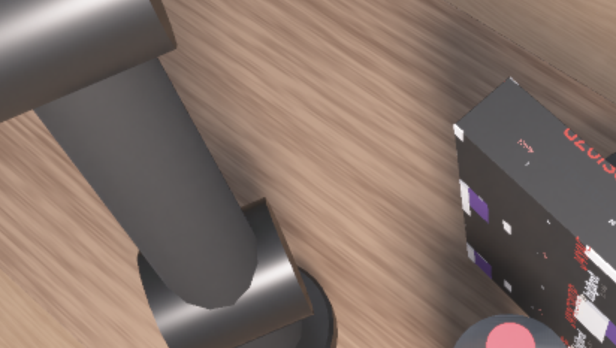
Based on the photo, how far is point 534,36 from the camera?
6.032 feet

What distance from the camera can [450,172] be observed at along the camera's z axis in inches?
42.52

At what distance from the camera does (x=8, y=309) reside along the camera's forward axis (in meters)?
1.800

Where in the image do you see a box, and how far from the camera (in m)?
(577, 242), 0.736 m

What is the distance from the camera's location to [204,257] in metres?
0.773

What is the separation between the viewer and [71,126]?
0.624m

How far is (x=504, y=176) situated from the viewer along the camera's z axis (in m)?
0.767

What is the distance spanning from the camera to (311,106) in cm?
113.7

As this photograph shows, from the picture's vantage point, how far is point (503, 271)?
3.172 ft
